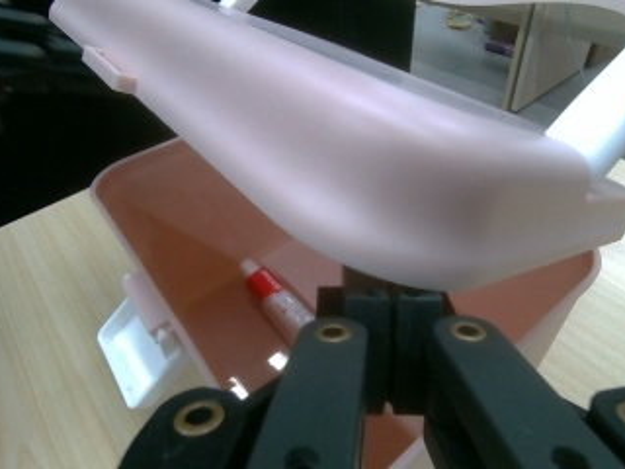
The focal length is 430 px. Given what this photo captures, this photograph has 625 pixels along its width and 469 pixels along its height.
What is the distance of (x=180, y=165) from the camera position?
0.270 metres

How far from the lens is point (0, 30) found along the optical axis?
22.4cm

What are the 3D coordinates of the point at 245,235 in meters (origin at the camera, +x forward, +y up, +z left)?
(0.328, -0.001, 0.051)

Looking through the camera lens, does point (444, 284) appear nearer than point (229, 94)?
Yes

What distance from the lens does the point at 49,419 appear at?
27.5cm

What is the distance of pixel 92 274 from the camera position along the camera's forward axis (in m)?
0.361

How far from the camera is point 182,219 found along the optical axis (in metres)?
0.289

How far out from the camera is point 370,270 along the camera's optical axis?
7.5 centimetres

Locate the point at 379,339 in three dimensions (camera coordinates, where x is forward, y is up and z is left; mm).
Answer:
(77, -19, -12)

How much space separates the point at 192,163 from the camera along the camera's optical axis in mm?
275

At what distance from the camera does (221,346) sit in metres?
0.298

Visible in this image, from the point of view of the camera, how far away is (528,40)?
149.6 centimetres

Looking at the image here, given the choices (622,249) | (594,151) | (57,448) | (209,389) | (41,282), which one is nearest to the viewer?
(209,389)

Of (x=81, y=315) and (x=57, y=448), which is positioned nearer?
(x=57, y=448)

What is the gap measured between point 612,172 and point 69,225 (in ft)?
1.689

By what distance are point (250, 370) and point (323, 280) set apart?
0.289 ft

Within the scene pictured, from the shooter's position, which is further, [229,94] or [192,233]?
[192,233]

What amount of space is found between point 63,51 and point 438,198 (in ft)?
0.776

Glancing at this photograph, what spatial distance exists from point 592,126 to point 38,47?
25.3 cm

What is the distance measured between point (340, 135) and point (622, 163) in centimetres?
44.2

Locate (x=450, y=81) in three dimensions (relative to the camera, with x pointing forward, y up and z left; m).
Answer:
(1.939, 0.715, -0.642)

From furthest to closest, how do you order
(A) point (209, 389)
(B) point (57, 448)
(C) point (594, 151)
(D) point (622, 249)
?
1. (D) point (622, 249)
2. (B) point (57, 448)
3. (C) point (594, 151)
4. (A) point (209, 389)

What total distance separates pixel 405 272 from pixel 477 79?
2127 mm
